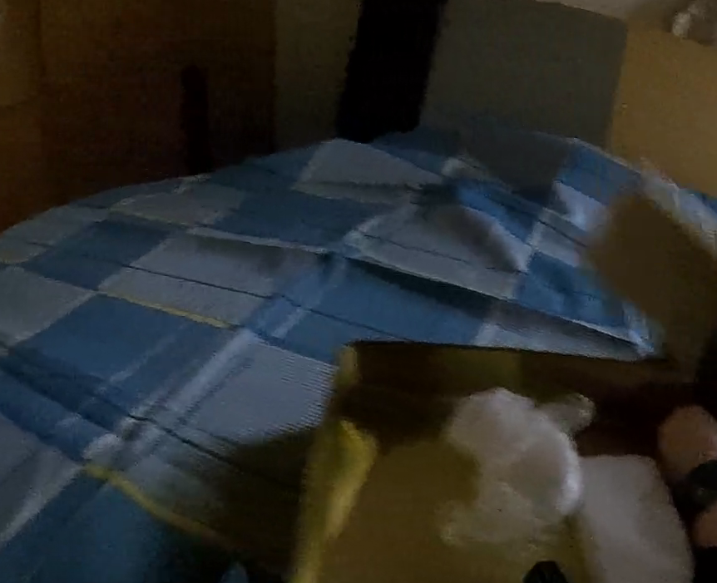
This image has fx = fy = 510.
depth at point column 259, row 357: 35.3 centimetres
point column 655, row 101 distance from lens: 83.4 centimetres
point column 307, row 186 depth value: 69.7 centimetres
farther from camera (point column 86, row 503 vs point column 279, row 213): Point column 279, row 213
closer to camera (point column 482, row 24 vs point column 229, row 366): Point column 229, row 366
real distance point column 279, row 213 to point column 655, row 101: 75.9 centimetres
